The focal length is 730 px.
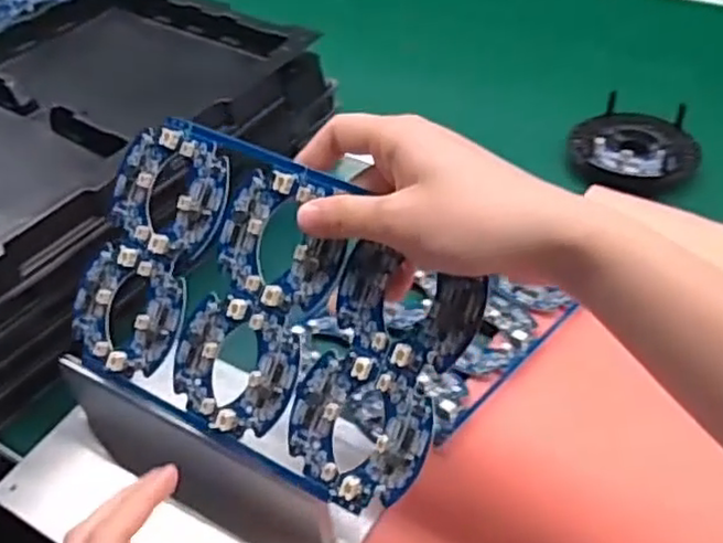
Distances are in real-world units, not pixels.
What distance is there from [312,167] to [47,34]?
425mm

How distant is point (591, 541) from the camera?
15.00 inches

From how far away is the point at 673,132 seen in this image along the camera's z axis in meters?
0.614

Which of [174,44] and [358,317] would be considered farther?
[174,44]

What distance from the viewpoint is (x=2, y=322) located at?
436 mm

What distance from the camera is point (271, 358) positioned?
35.2 centimetres

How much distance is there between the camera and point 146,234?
381 millimetres

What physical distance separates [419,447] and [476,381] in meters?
0.133

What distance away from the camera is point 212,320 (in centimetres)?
36.5

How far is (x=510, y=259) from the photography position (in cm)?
28.6

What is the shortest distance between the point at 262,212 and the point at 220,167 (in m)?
0.034

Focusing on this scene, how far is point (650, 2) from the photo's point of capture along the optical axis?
0.861 meters

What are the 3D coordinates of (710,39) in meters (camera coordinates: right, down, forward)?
(0.380, -0.253, 0.799)

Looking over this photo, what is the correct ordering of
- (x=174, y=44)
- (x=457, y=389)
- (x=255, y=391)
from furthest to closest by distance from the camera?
(x=174, y=44) > (x=457, y=389) > (x=255, y=391)

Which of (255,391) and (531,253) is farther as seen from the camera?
(255,391)

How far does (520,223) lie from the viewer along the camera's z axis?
28.1 centimetres

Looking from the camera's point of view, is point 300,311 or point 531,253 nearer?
point 531,253

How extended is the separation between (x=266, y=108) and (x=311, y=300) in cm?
24.9

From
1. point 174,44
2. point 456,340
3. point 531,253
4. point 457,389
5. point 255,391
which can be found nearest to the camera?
point 531,253

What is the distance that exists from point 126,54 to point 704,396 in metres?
0.537

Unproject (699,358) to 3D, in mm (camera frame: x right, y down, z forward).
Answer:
(115, 30, 251)

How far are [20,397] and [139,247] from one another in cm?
16.0

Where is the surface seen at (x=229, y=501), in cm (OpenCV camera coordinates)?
(-7.0, 12.3, 39.1)
